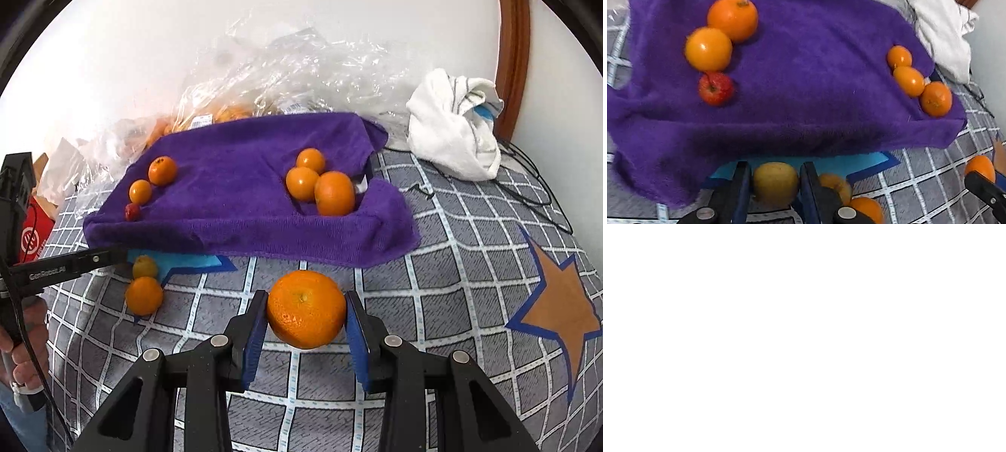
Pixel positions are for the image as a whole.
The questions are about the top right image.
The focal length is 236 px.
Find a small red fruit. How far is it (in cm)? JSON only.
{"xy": [716, 88], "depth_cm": 14.7}
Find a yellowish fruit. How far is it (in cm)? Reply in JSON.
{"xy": [774, 184], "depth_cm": 10.8}
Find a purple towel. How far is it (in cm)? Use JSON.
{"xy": [798, 58], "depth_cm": 21.3}
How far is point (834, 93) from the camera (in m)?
0.205
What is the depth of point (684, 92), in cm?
13.9
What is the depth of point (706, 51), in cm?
15.2
